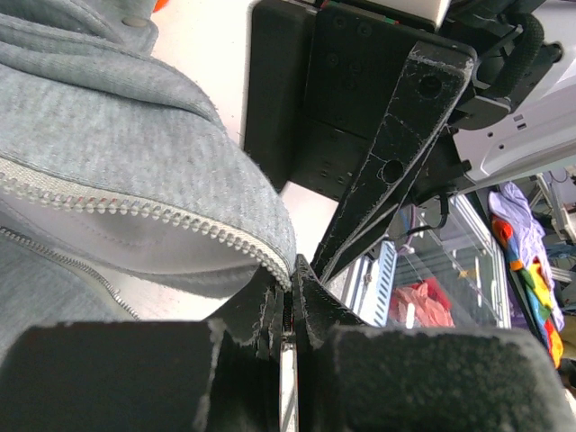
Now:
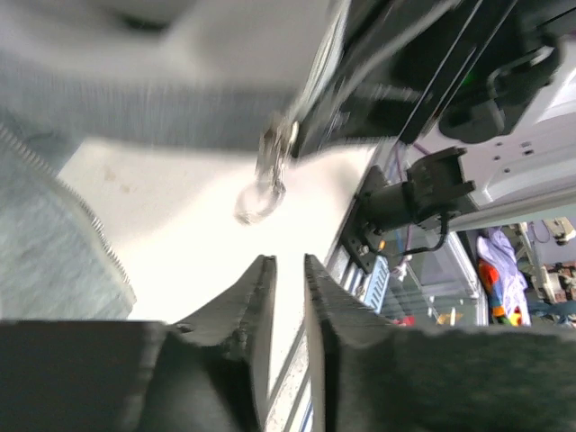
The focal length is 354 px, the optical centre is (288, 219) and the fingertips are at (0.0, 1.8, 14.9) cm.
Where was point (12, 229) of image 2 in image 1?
[28, 302]
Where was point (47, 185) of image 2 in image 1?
[50, 261]
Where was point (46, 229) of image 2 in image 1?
[57, 295]
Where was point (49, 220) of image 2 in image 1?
[58, 287]
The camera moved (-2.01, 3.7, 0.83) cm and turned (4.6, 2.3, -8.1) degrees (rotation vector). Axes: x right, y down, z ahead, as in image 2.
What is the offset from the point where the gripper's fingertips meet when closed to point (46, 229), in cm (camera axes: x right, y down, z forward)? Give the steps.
In image 1: (57, 295)
Lens distortion: small
With the camera's turn undone = (57, 295) rotated by (-4.6, -2.3, 8.1) degrees = (21, 292)
Shift in y = 292 − 229 = 63 px
Pixels from centre = 292 − 219 = 73 px
Depth = (focal length × move down − pixels from centre × move ahead) / shift = (354 × 3.7 − 73 × 0.83) / 63 = (1309.8 − 60.59) / 63 = 1249.21 / 63 = 19.8 cm
Right of the camera ≈ -13.7 cm
Down from the camera ≈ 0.5 cm
From the fingertips = (right, down, depth) − fingertips = (-13.7, 0.5, 19.8) − (0.0, 1.8, 14.9) = (-13.7, -1.3, 4.9) cm
Would closing now pinch that exact spot? no
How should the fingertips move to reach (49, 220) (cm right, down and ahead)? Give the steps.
In image 1: (58, 287)
Lens distortion: small
With the camera's turn undone = (58, 287) rotated by (-4.6, -2.3, 8.1) degrees = (24, 283)
Shift in y = 283 − 220 = 63 px
Pixels from centre = 283 − 219 = 64 px
Depth = (focal length × move down − pixels from centre × move ahead) / shift = (354 × 3.7 − 64 × 0.83) / 63 = (1309.8 − 53.12) / 63 = 1256.68 / 63 = 19.9 cm
Right of the camera ≈ -13.6 cm
Down from the camera ≈ 0.0 cm
From the fingertips = (right, down, depth) − fingertips = (-13.6, 0.0, 19.9) − (0.0, 1.8, 14.9) = (-13.6, -1.8, 5.0) cm
Would closing now pinch that exact spot? no
